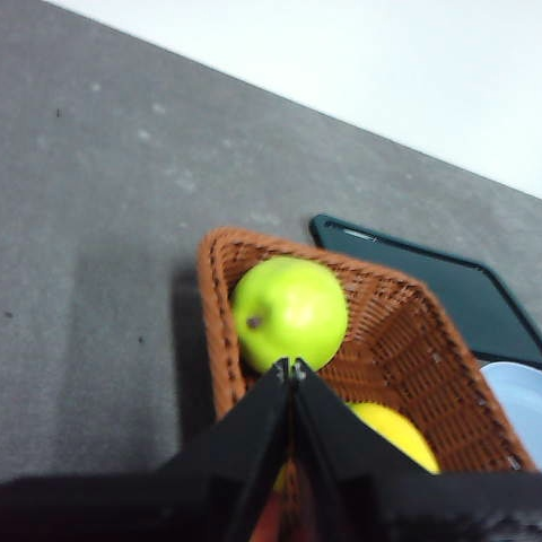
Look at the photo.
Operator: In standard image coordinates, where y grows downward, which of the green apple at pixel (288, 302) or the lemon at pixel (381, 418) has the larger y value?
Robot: The lemon
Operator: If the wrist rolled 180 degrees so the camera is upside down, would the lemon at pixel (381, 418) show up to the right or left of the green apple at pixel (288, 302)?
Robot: Left
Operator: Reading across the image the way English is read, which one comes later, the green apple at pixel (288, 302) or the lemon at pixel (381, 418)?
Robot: The lemon
